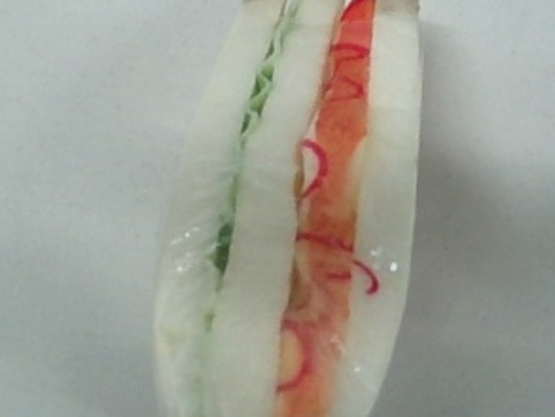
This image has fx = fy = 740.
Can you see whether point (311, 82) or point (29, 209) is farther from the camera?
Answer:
point (29, 209)
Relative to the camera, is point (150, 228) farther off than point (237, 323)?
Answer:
yes
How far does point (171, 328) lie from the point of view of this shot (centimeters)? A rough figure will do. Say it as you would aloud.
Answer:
fourteen centimetres
